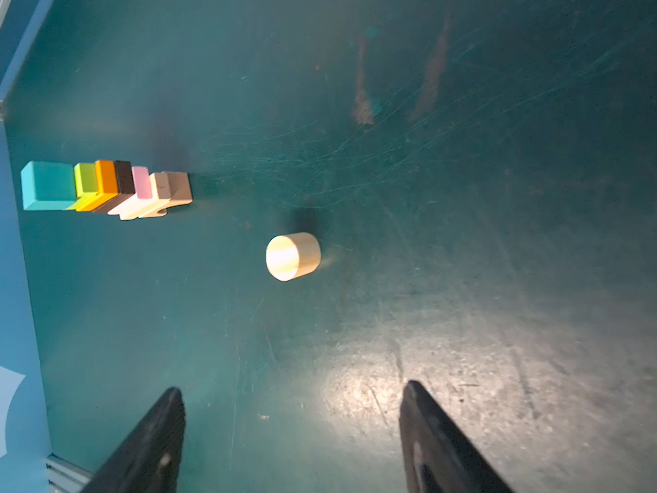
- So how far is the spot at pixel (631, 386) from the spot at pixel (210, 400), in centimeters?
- ~32.4 cm
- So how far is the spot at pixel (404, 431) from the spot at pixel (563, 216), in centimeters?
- ~14.0 cm
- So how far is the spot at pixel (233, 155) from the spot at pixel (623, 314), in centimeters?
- ~27.1 cm
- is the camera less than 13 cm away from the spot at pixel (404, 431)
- Yep
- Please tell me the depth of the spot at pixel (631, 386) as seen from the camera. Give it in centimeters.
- ~18.0 cm
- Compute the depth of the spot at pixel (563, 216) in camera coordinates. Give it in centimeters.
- ~18.1 cm
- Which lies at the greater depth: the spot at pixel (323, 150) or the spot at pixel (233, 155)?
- The spot at pixel (233, 155)
